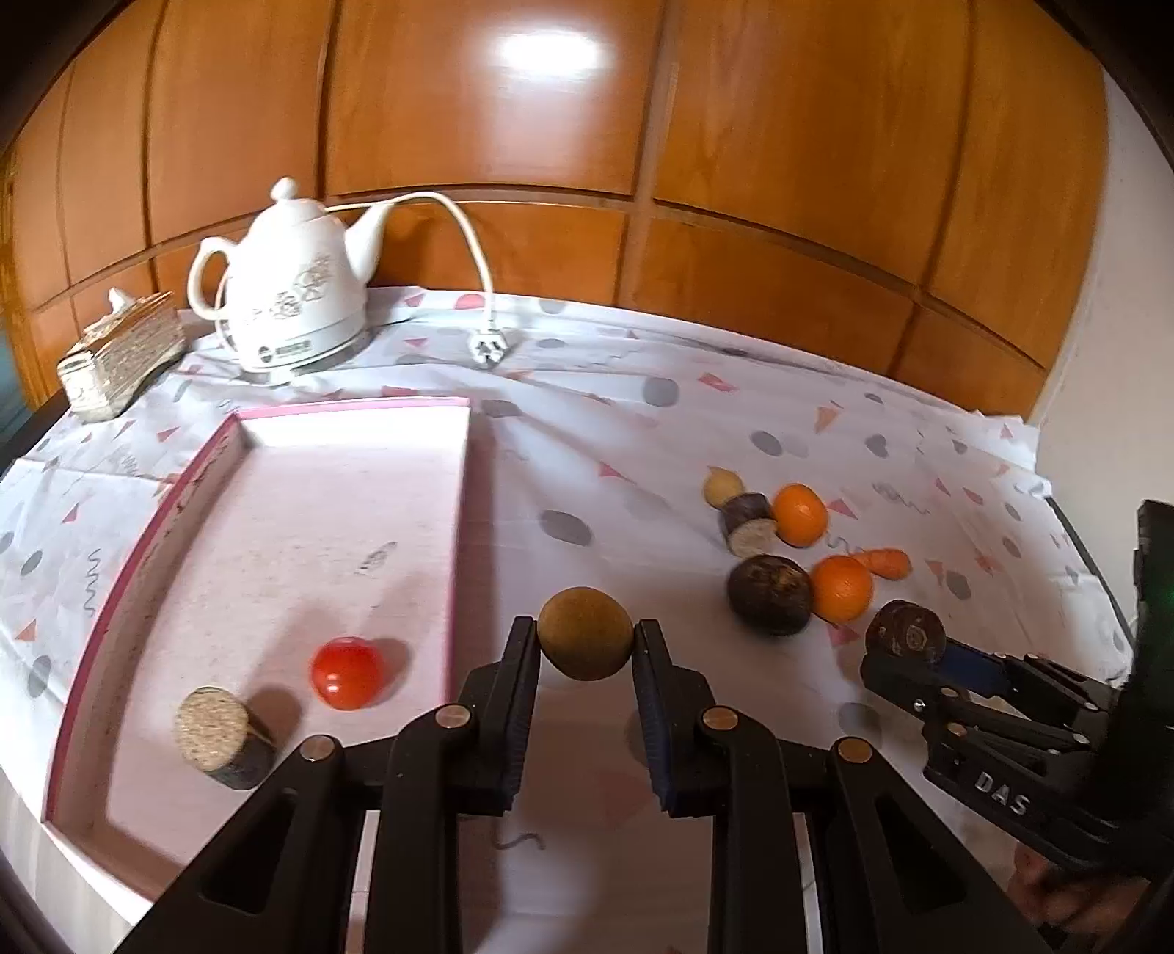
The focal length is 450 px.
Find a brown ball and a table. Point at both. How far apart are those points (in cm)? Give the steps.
Brown ball: at (585, 633), depth: about 10.8 cm
Table: at (602, 441), depth: about 30.7 cm
Difference across the image: about 7.9 cm
Depth difference = 30.7 - 10.8 = 19.9 cm
Distance = sqrt(difference across the image^2 + depth difference^2) = sqrt(7.9^2 + 19.9^2) = 21.4 cm
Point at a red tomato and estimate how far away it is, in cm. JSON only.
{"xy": [347, 672], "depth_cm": 13.9}
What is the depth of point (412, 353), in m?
0.381
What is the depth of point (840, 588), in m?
0.205
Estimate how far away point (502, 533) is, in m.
0.231
